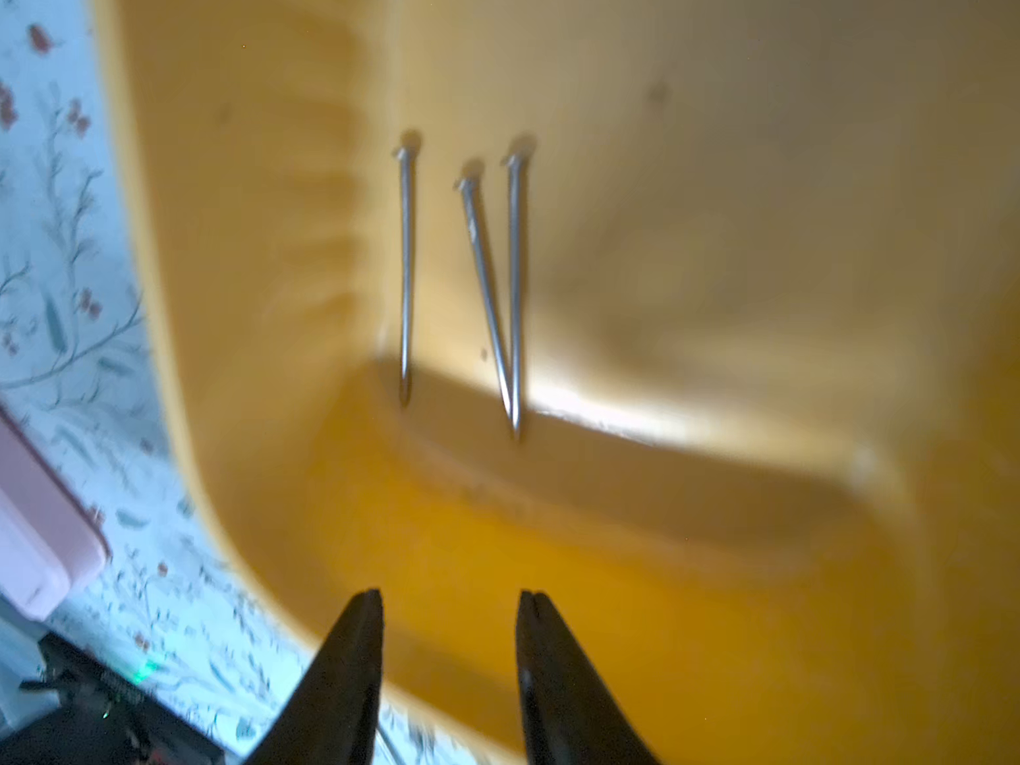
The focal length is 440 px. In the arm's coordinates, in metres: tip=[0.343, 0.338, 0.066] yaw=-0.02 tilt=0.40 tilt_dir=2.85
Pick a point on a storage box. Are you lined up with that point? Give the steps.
Storage box: at (730, 181)
Spot straight below the gripper: (518, 486)
Gap right in the image ≈ 0.041 m
Gap up in the image ≈ 0.083 m
Image right, in the arm's axes = (cos(yaw), sin(yaw)) = (cos(-0.02), sin(-0.02)) = (1.000, -0.020)
Image up, in the arm's axes = (-sin(yaw), cos(yaw)) = (0.020, 1.000)
Move = gap right × image right + gap up × image up = 0.041 × (1.000, -0.020) + 0.083 × (0.020, 1.000) = (0.043, 0.082) m
Target = tip + move = (0.343, 0.338) + (0.043, 0.082) = (0.386, 0.420) m
Length of the move = √(0.043² + 0.082²) = 0.093 m
Lined up (within 0.02 m)? 0.093 ≥ 0.02, so no
